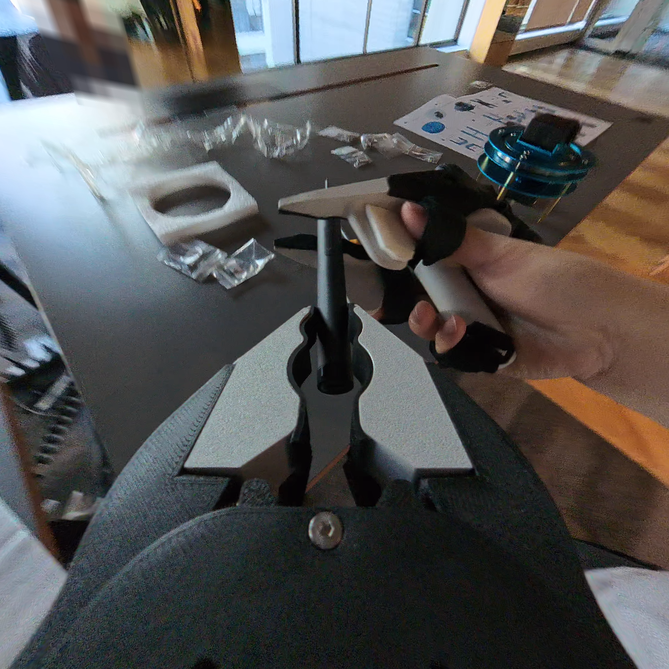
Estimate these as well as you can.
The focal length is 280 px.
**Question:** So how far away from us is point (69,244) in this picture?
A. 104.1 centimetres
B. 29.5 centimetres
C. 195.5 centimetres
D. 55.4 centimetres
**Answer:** B

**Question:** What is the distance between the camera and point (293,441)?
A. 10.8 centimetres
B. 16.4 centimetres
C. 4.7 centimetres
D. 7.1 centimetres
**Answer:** D

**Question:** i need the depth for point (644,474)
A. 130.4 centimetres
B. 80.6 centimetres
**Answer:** A

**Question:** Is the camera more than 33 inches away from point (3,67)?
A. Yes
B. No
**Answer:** A

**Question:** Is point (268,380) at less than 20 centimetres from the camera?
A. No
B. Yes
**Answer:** B

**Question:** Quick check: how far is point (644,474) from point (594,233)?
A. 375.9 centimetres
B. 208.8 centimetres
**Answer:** B

